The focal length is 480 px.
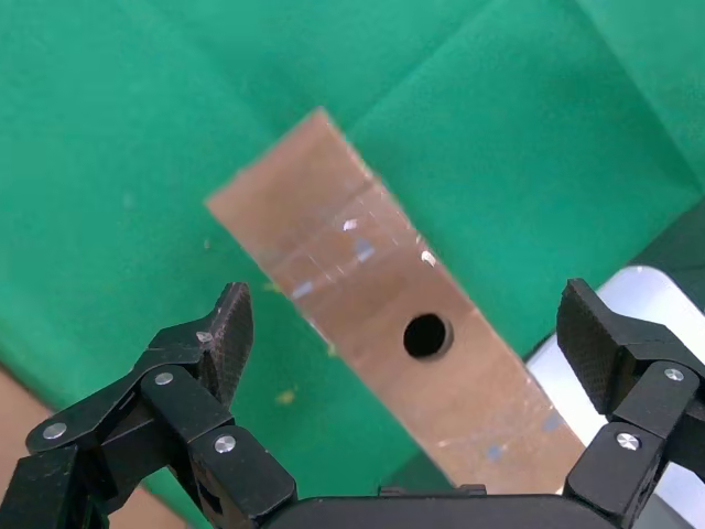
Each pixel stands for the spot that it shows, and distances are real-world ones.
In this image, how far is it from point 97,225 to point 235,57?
0.171m

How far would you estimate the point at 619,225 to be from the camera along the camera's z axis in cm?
45.0

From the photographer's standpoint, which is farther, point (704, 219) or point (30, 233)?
point (704, 219)

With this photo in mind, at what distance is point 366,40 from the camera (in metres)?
0.391

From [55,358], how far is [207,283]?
13.7 cm

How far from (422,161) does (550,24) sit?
6.38 inches

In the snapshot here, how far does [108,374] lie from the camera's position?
1.346ft

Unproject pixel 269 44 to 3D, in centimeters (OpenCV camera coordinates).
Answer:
(-6.5, -17.3, 38.1)

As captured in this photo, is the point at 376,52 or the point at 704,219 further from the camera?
the point at 704,219

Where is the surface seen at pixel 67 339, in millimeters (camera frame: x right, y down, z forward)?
(-233, 62, 400)

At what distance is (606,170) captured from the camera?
0.440 metres

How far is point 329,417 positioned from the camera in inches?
18.08

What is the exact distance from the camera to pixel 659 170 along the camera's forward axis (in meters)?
0.446

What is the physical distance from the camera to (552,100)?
1.380 ft

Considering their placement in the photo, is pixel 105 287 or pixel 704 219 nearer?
pixel 105 287

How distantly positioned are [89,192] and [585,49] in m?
0.435

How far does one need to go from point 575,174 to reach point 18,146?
0.463 m

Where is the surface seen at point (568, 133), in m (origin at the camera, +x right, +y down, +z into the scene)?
(0.198, -0.119, 0.429)

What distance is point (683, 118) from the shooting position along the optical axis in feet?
1.444

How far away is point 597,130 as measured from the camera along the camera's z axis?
1.416 ft

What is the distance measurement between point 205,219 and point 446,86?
23.1 centimetres
